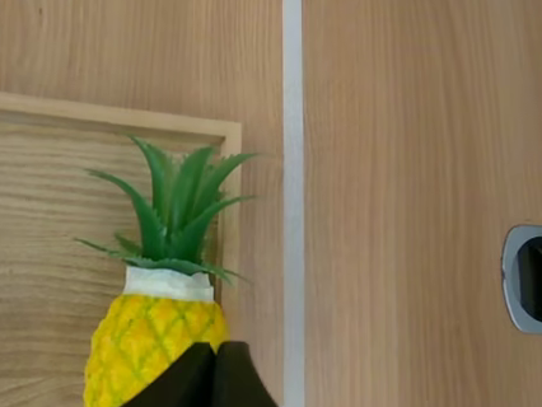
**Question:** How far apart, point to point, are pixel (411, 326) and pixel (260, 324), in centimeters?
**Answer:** 8.9 cm

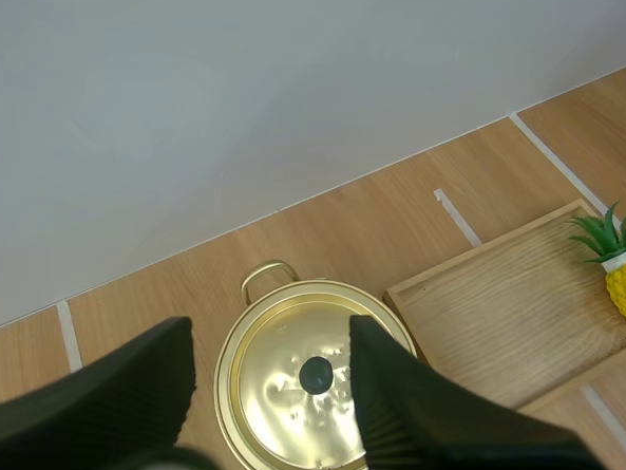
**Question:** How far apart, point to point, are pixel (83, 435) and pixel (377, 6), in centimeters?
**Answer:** 31.5 cm

